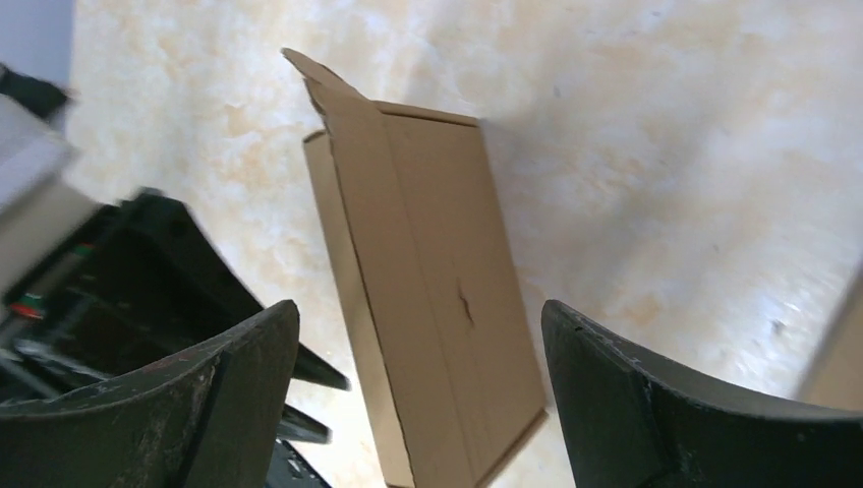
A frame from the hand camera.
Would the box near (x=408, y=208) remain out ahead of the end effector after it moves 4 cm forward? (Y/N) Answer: Y
